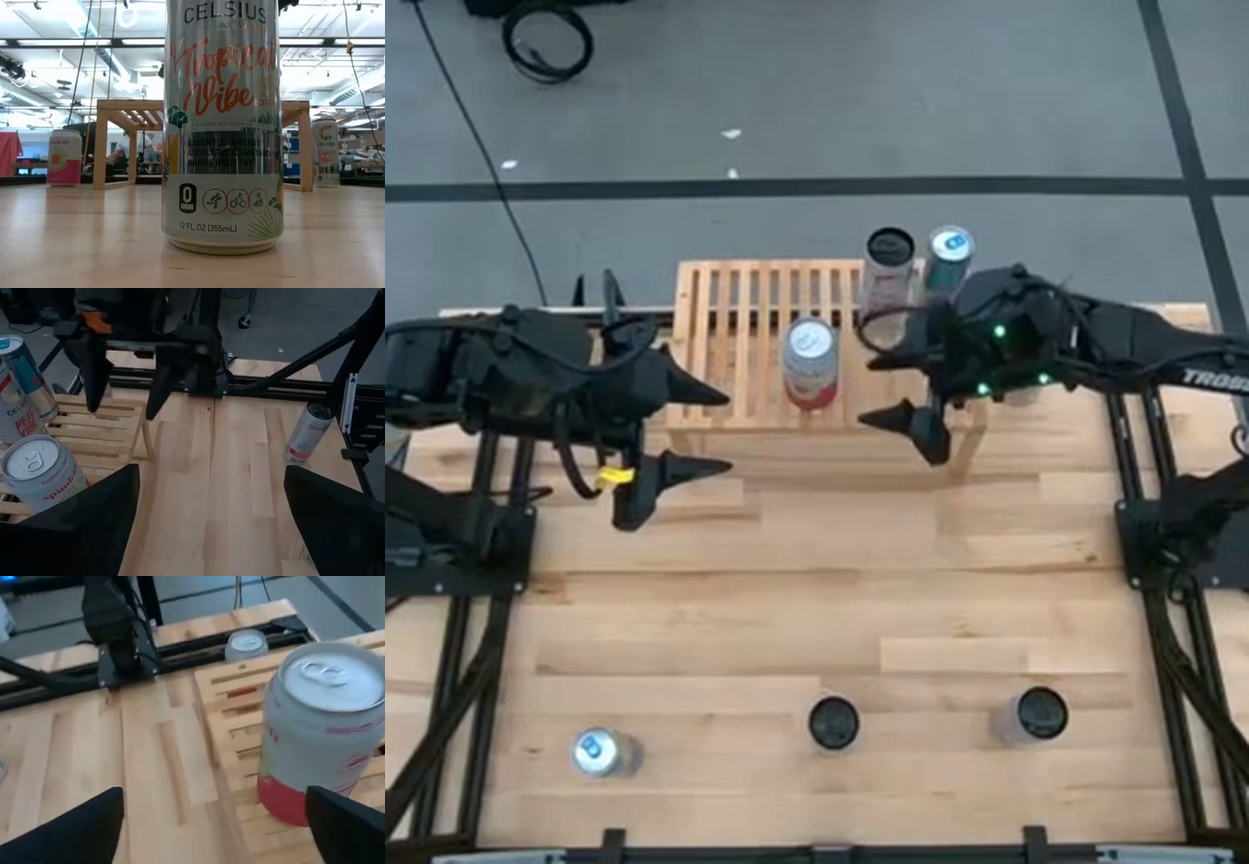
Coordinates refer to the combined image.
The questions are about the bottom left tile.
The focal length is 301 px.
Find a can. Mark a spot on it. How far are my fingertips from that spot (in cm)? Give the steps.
Where the fingertips would meet: at (218, 797), depth ≈ 10.9 cm
Can: at (318, 729), depth ≈ 15.1 cm
Forward = object depth - fingertip depth = 15.1 - 10.9 = 4.2 cm
Right of the fingertips ≈ 5.5 cm
Down from the fingertips ≈ -2.7 cm
Straight-line distance = √(forward² + right² + down²) = √(4.2² + 5.5² + (-2.7)²) = 7.4 cm
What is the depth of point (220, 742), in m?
0.29
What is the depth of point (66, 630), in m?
2.52
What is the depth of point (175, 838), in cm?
41.3
